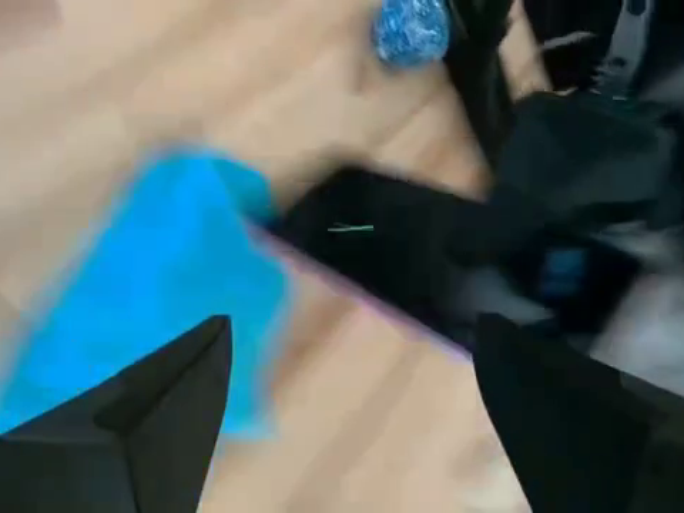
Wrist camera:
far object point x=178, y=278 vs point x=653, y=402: point x=178, y=278
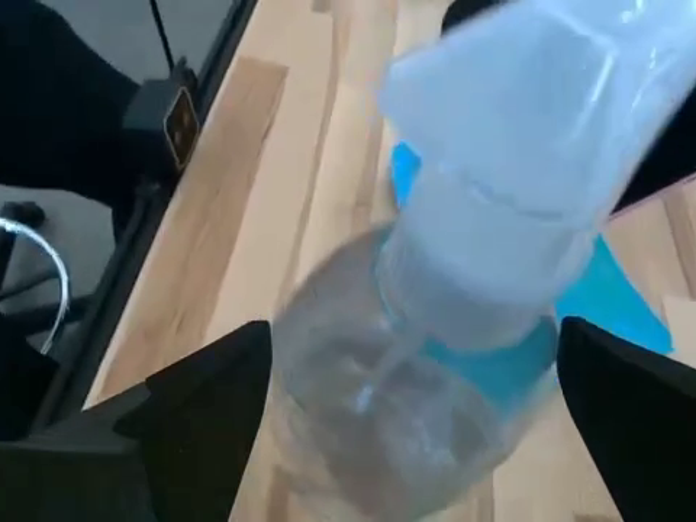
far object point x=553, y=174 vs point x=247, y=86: point x=247, y=86
